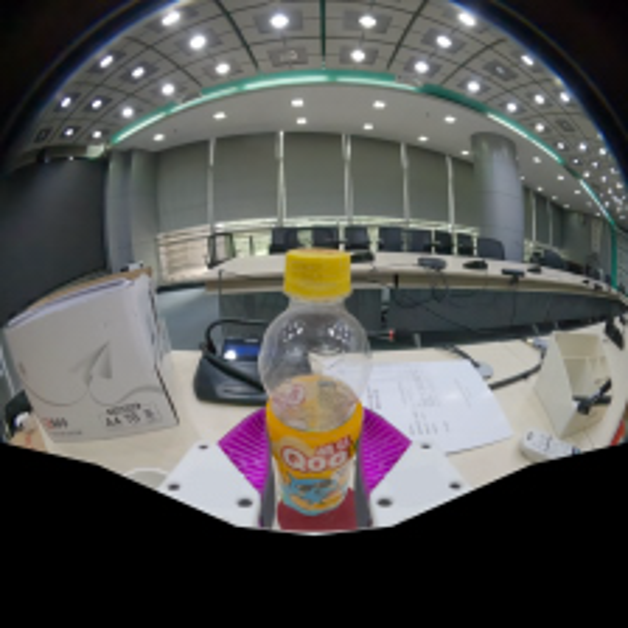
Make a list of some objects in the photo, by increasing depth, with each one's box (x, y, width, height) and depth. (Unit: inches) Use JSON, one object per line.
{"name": "white paper sheet", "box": [362, 362, 151, 92], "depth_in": 12.4}
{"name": "black office chair", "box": [477, 238, 28, 23], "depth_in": 102.1}
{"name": "black office chair", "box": [269, 227, 34, 28], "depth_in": 163.4}
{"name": "black office chair", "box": [311, 227, 28, 23], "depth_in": 166.6}
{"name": "black office chair", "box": [207, 233, 28, 36], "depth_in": 174.0}
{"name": "black office chair", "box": [378, 227, 26, 25], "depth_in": 176.1}
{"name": "black office chair", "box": [345, 224, 25, 26], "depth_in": 179.6}
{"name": "black office chair", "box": [407, 230, 25, 22], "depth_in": 185.7}
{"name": "black office chair", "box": [432, 230, 22, 25], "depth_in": 192.8}
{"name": "black office chair", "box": [457, 233, 17, 25], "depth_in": 201.0}

